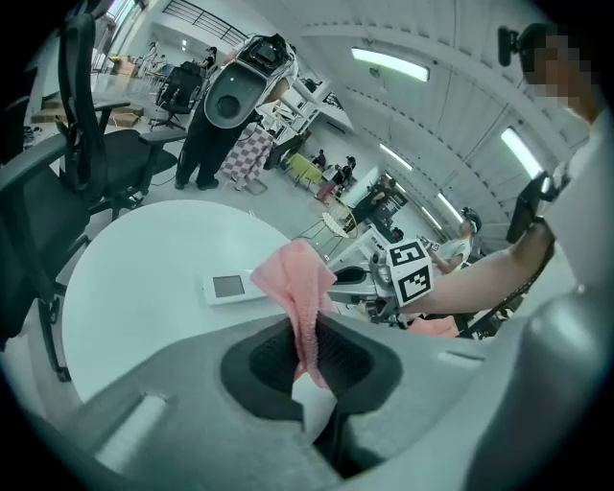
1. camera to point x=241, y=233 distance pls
around 0.312 metres
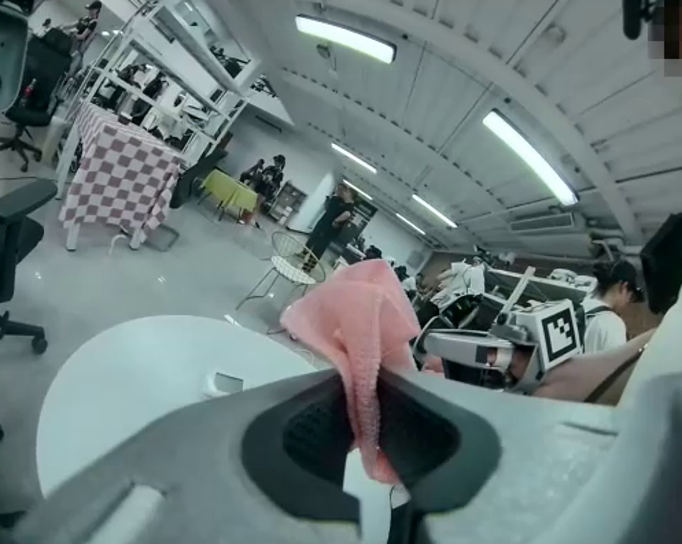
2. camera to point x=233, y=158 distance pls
around 4.024 metres
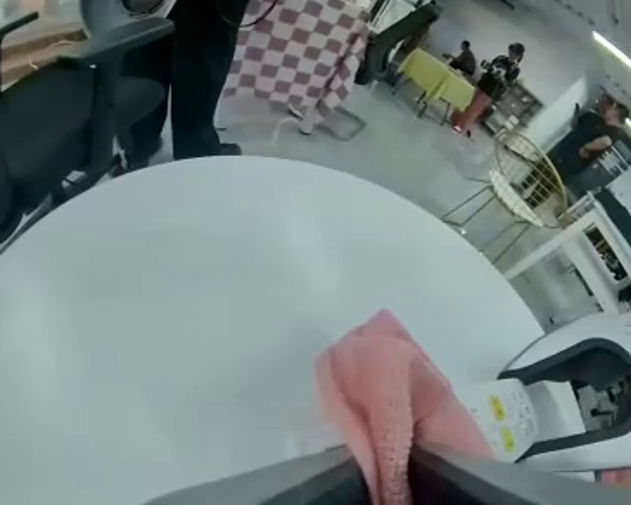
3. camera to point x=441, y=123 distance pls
around 2.927 metres
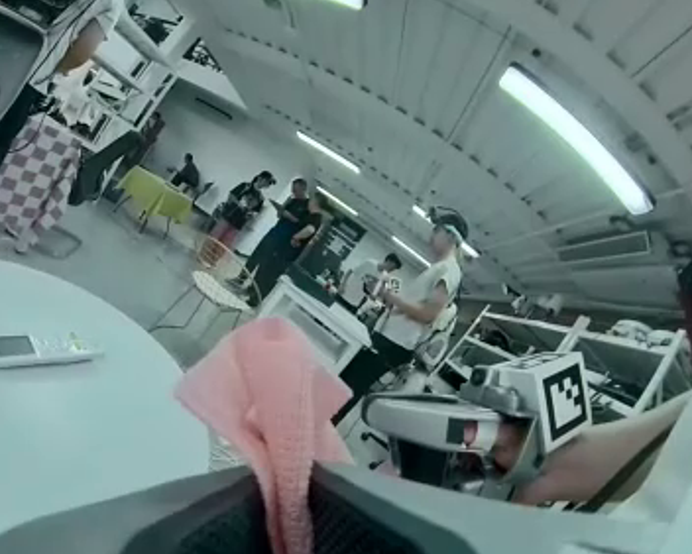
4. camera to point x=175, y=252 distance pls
around 3.156 metres
